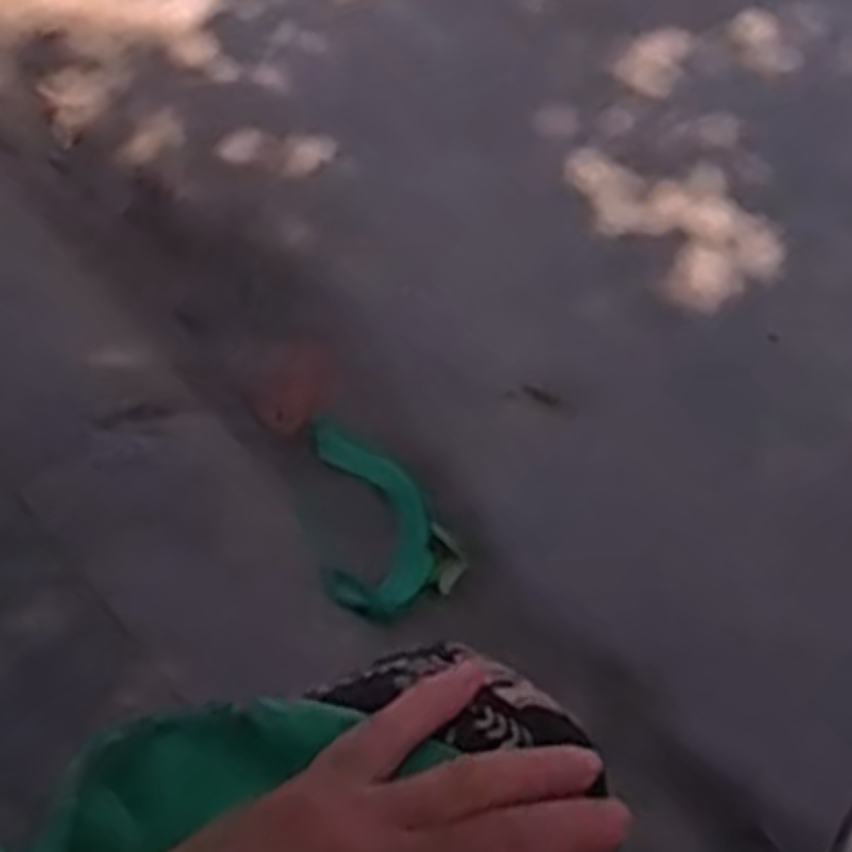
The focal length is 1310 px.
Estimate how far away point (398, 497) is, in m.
1.063
